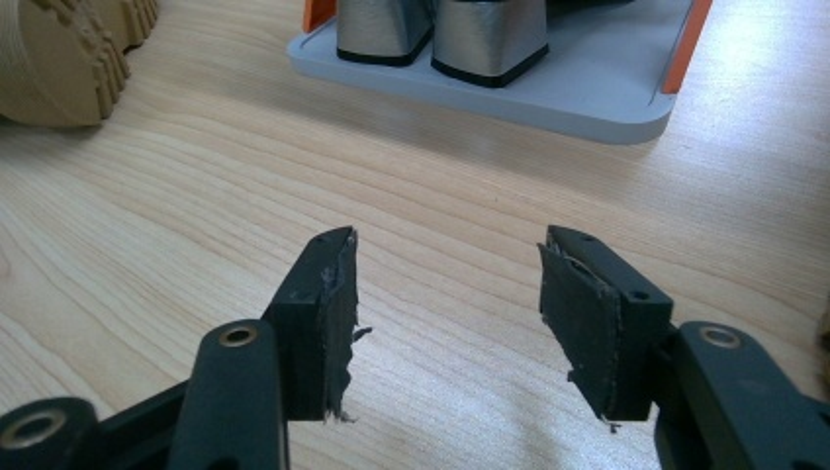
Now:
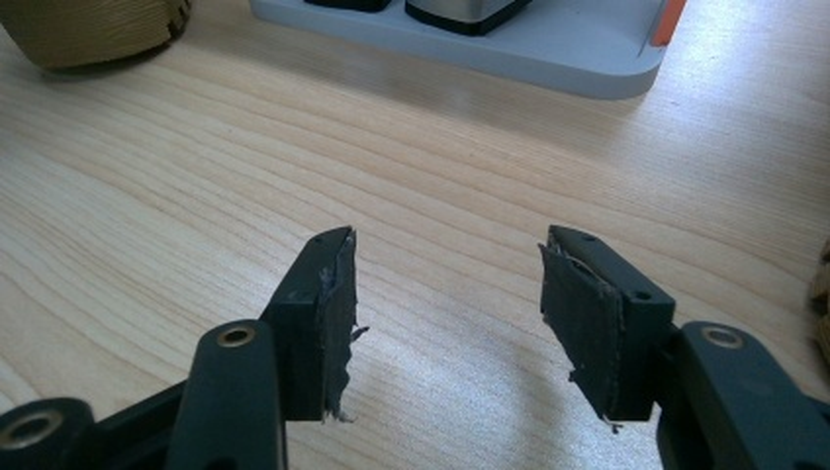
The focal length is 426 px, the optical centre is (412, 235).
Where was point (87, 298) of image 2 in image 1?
[158, 334]
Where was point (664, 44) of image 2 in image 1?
[674, 91]
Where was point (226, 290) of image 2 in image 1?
hidden
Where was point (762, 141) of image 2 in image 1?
[771, 183]
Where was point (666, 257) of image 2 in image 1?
[679, 296]
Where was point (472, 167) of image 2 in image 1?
[497, 211]
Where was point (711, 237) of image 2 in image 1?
[722, 277]
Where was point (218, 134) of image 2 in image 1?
[266, 183]
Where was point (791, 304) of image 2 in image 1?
[801, 341]
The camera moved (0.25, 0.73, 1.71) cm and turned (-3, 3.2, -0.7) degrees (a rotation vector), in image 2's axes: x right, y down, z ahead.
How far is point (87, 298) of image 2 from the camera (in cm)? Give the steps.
Match in image 1: (158, 334)
Lens distortion: small
Corrected for the turn = (158, 334) rotated by (3, -3.2, 0.7) degrees = (126, 311)
Parallax in x = 126 − 87 = 39 px
Pixels from centre = 126 − 412 = -286 px
Depth = (focal length × move right − pixels from centre × move ahead) ÷ parallax = (426 × 0.25 − (-286) × 1.71) ÷ 39 = (106.5 − (-489.06)) ÷ 39 = 595.56 ÷ 39 = 15.3 cm
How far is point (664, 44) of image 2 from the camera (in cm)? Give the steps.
Match in image 1: (674, 91)
Lens distortion: small
Corrected for the turn = (674, 91) rotated by (3, -3.2, 0.7) degrees = (649, 74)
Parallax in y = 74 − 44 = 30 px
Pixels from centre = 74 − 235 = -161 px
Depth = (focal length × move down − pixels from centre × move ahead) ÷ parallax = (426 × 0.73 − (-161) × 1.71) ÷ 30 = (310.98 − (-275.31)) ÷ 30 = 586.29 ÷ 30 = 19.5 cm
